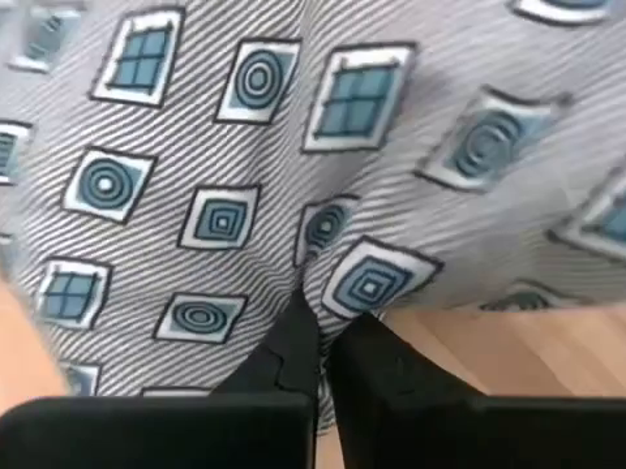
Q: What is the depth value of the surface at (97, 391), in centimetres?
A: 12.1 centimetres
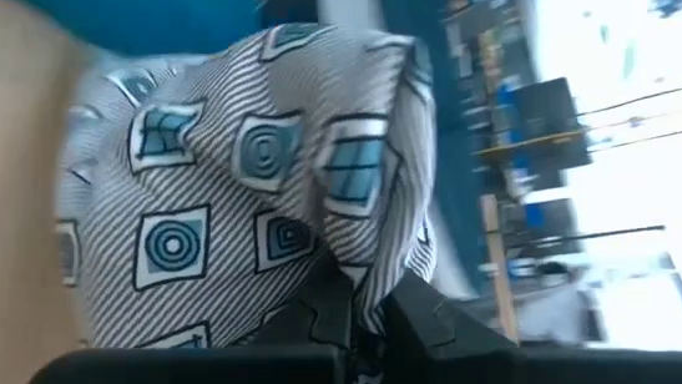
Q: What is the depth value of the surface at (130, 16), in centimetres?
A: 16.5 centimetres
